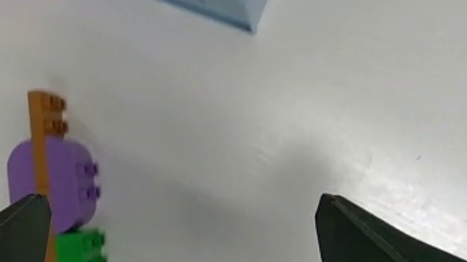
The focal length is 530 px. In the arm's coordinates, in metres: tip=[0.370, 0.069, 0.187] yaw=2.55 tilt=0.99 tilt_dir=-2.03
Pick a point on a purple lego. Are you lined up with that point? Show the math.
Purple lego: at (73, 192)
Going straight down, the gripper lands at: (245, 197)
Error right in the picture ≈ -0.107 m
Error up in the picture ≈ 0.004 m
Picture right, in the arm's axes = (cos(yaw), sin(yaw)) = (cos(2.55), sin(2.55)) = (-0.830, 0.558)
Picture up, in the arm's axes = (-sin(yaw), cos(yaw)) = (-0.558, -0.830)
Move = error right × picture right + error up × picture up = -0.107 × (-0.830, 0.558) + 0.004 × (-0.558, -0.830) = (0.087, -0.063) m
New position = tip + move = (0.370, 0.069) + (0.087, -0.063) = (0.457, 0.006) m
Length of the move = √(0.087² + (-0.063)²) = 0.107 m
Lined up (within 0.02 m)? 0.107 ≥ 0.02, so no
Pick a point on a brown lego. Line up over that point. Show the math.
Brown lego: at (47, 108)
Going straight down, the gripper lands at: (245, 197)
Error right in the picture ≈ -0.128 m
Error up in the picture ≈ 0.059 m
Picture right, in the arm's axes = (cos(yaw), sin(yaw)) = (cos(2.55), sin(2.55)) = (-0.830, 0.558)
Picture up, in the arm's axes = (-sin(yaw), cos(yaw)) = (-0.558, -0.830)
Move = error right × picture right + error up × picture up = -0.128 × (-0.830, 0.558) + 0.059 × (-0.558, -0.830) = (0.073, -0.120) m
New position = tip + move = (0.370, 0.069) + (0.073, -0.120) = (0.443, -0.051) m
Length of the move = √(0.073² + (-0.120)²) = 0.140 m
Lined up before moving (within 0.02 m)? 0.140 ≥ 0.02, so no
